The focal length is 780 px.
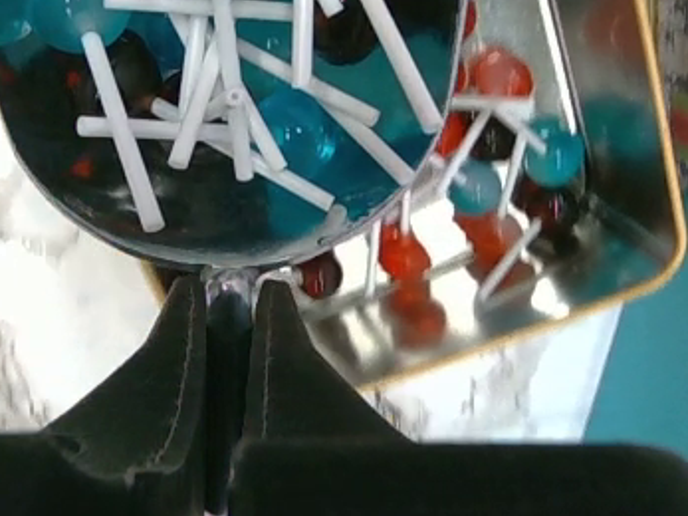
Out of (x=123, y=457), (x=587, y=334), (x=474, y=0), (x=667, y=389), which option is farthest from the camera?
(x=587, y=334)

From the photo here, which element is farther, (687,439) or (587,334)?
(587,334)

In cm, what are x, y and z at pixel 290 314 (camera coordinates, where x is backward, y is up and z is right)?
(-12.5, -0.9, -0.9)

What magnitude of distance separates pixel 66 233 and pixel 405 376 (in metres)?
0.099

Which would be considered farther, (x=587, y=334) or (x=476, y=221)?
(x=587, y=334)

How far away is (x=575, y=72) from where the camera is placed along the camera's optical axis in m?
0.208

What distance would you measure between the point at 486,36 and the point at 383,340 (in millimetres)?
85

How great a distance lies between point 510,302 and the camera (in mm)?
208

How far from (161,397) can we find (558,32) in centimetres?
16.1

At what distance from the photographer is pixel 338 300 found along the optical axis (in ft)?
0.744

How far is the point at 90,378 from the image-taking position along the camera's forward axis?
8.99 inches

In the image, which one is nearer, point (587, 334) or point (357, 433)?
point (357, 433)

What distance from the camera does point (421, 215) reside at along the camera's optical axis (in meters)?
0.224

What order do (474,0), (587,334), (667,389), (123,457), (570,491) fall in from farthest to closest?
(587,334) → (667,389) → (474,0) → (123,457) → (570,491)

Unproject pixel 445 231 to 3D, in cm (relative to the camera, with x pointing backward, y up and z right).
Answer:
(-22.7, 0.8, 2.9)

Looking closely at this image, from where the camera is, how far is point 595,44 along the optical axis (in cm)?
19.2

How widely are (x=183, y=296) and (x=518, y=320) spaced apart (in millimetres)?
98

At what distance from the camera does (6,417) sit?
0.229 m

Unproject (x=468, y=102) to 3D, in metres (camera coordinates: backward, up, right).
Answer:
(-0.200, 0.040, 0.032)

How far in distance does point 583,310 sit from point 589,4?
73 millimetres

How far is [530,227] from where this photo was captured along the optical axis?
0.714 ft

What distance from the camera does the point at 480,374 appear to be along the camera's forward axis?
248 mm

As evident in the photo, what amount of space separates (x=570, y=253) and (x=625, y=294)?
3.0 centimetres
